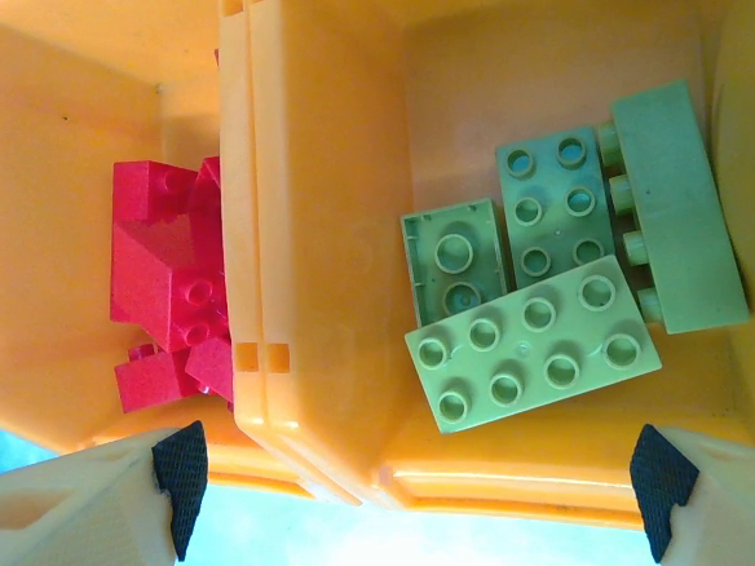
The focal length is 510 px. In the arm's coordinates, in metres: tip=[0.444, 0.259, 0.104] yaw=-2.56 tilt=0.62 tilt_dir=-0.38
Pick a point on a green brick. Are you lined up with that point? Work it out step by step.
Green brick: at (453, 242)
Where the gripper would land if lowered vertically: (487, 395)
Offset right in the picture ≈ -0.017 m
Offset up in the picture ≈ 0.045 m
Picture right, in the arm's axes = (cos(yaw), sin(yaw)) = (cos(-2.56), sin(-2.56)) = (-0.836, -0.549)
Picture up, in the arm's axes = (-sin(yaw), cos(yaw)) = (0.549, -0.836)
Move = offset right × picture right + offset up × picture up = -0.017 × (-0.836, -0.549) + 0.045 × (0.549, -0.836) = (0.039, -0.028) m
Target = tip + move = (0.444, 0.259) + (0.039, -0.028) = (0.483, 0.231) m
Length of the move = √(0.039² + (-0.028)²) = 0.048 m
Lined up (within 0.02 m)? 0.048 ≥ 0.02, so no
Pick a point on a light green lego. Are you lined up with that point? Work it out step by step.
Light green lego: at (566, 336)
Where the gripper would land if lowered vertically: (487, 395)
Offset right in the picture ≈ 0.020 m
Offset up in the picture ≈ 0.016 m
Picture right, in the arm's axes = (cos(yaw), sin(yaw)) = (cos(-2.56), sin(-2.56)) = (-0.836, -0.549)
Picture up, in the arm's axes = (-sin(yaw), cos(yaw)) = (0.549, -0.836)
Move = offset right × picture right + offset up × picture up = 0.020 × (-0.836, -0.549) + 0.016 × (0.549, -0.836) = (-0.008, -0.024) m
Target = tip + move = (0.444, 0.259) + (-0.008, -0.024) = (0.436, 0.235) m
Length of the move = √((-0.008)² + (-0.024)²) = 0.025 m
Lined up (within 0.02 m)? 0.025 ≥ 0.02, so no
